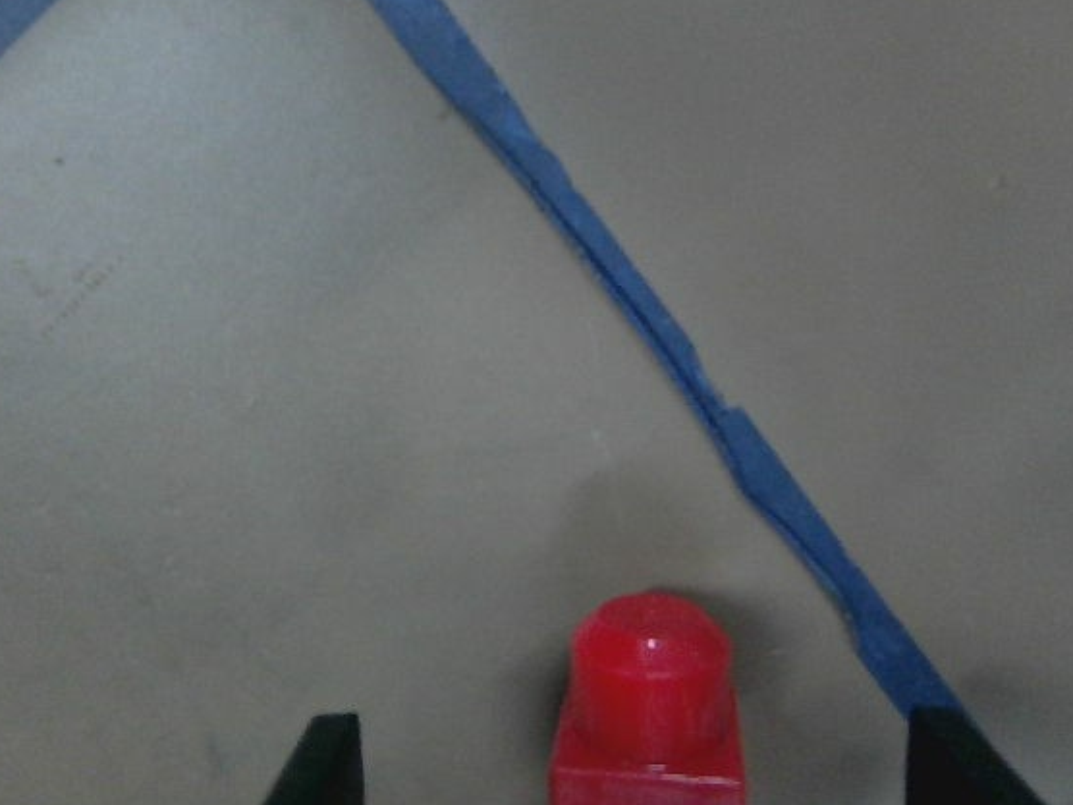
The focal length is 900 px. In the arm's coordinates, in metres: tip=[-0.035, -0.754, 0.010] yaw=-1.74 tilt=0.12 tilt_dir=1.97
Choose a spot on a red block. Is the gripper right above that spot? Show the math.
Red block: pixel (647, 757)
Spot straight below the gripper: (629, 732)
Error right in the image ≈ 0.003 m
Error up in the image ≈ 0.004 m
Image right, in the arm's axes = (cos(yaw), sin(yaw)) = (cos(-1.74), sin(-1.74)) = (-0.168, -0.986)
Image up, in the arm's axes = (-sin(yaw), cos(yaw)) = (0.986, -0.168)
Move = error right × image right + error up × image up = 0.003 × (-0.168, -0.986) + 0.004 × (0.986, -0.168) = (0.003, -0.004) m
Target = tip + move = (-0.035, -0.754) + (0.003, -0.004) = (-0.032, -0.758) m
Distance to move = √(0.003² + (-0.004)²) = 0.005 m
Lined up (within 0.02 m)? 0.005 < 0.02, so yes
